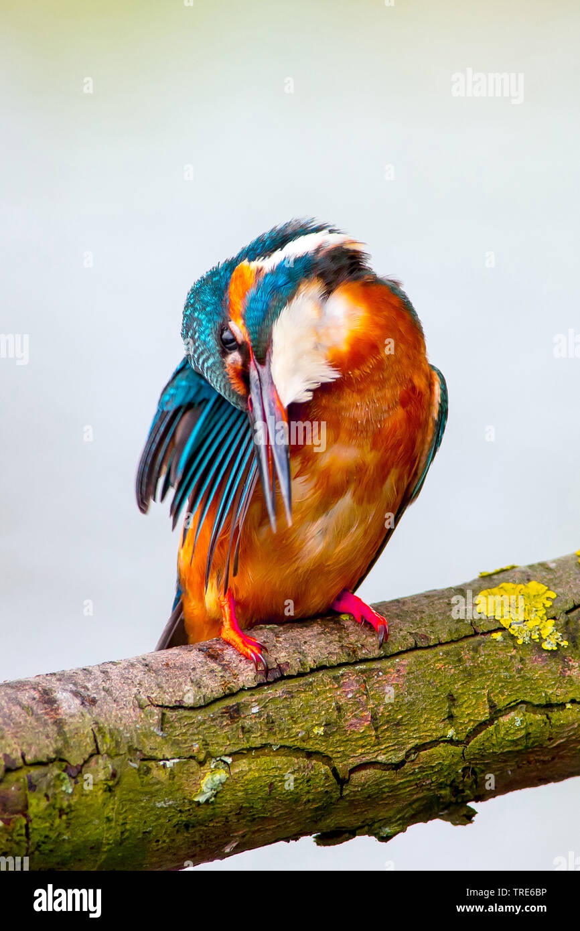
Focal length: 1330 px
> Planning a pinch grasp on the kingfisher: how wide is it? No need to be exact. Say it as you would aloud.
six centimetres
